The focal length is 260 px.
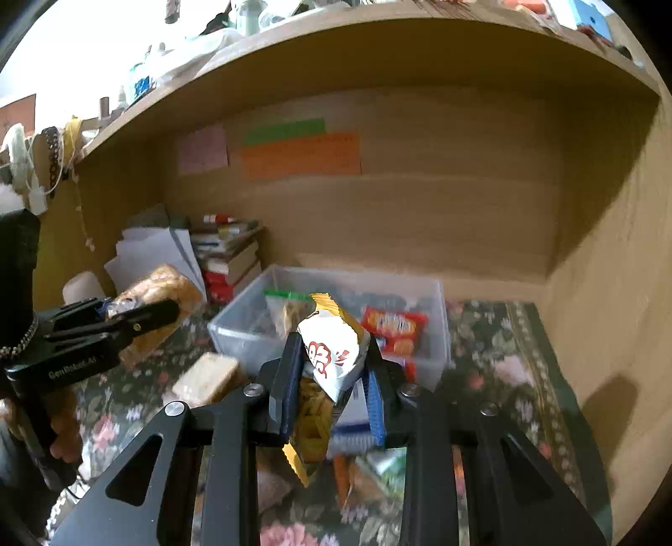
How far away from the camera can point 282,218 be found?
0.43m

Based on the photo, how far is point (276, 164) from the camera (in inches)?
15.05

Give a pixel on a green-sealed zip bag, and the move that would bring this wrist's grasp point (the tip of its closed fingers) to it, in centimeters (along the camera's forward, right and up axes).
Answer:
(286,304), offset (19.8, -5.7, 0.4)

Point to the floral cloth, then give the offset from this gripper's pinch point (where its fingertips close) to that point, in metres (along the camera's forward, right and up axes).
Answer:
[513,378], offset (0.106, 0.216, -0.082)

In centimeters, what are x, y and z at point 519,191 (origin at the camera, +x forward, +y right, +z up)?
(27.7, 26.4, 12.2)

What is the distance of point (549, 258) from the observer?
29.8 centimetres

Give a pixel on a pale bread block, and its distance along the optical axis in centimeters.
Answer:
[206,378], 24.7 centimeters

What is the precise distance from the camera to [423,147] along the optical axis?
30.2 centimetres

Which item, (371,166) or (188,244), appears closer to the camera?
(371,166)

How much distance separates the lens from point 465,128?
0.874 ft

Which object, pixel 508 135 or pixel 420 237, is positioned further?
pixel 420 237

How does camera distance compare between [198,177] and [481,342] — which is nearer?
[481,342]

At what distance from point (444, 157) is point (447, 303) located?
0.22 metres

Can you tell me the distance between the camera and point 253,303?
34.3 centimetres

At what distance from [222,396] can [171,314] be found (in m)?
0.12

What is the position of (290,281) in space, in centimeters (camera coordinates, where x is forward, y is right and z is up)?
(39.3, -5.9, -0.5)

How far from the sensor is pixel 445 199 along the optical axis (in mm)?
327

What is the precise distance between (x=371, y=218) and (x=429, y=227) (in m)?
0.09

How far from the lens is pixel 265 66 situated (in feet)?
0.52

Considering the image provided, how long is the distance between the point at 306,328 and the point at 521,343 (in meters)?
0.33

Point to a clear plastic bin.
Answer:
(437,319)
